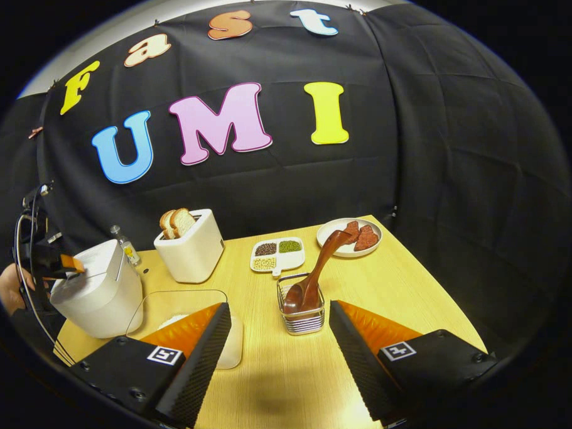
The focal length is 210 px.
<question>How far is the point at (377, 289) from where the picture was taken?
[A] 0.380 meters
[B] 0.217 meters
[C] 0.124 meters</question>
<answer>A</answer>
<question>Let me know the depth of the point at (162, 117).
[A] 0.987 meters
[B] 0.584 meters
[C] 0.346 meters
[D] 1.667 meters</question>
<answer>B</answer>
<question>How far does the point at (117, 269) lie from the point of view of this shot?
[A] 0.201 meters
[B] 0.334 meters
[C] 0.924 meters
[D] 0.555 meters</question>
<answer>B</answer>
<question>Tell me the distance from the camera to the point at (318, 105).
[A] 0.678 meters
[B] 1.472 meters</question>
<answer>A</answer>
